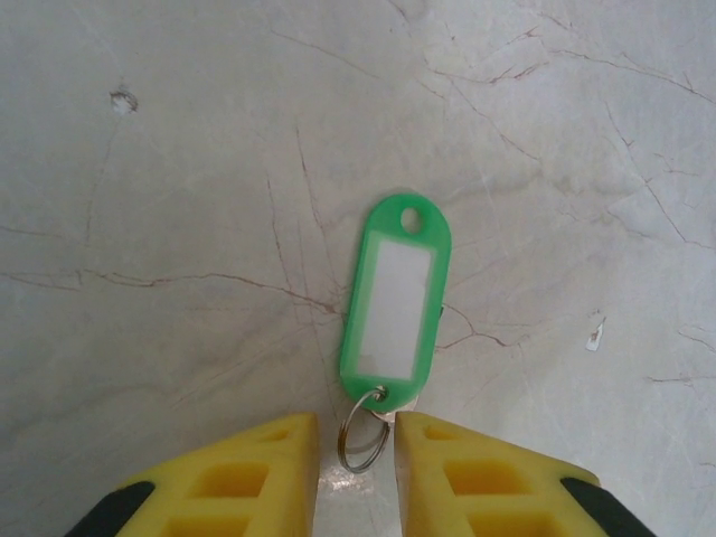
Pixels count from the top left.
Taking its longest dimension, the bright-green oblong plastic key tag measures about 0.05 metres.
The depth at the bright-green oblong plastic key tag is 0.10 metres.
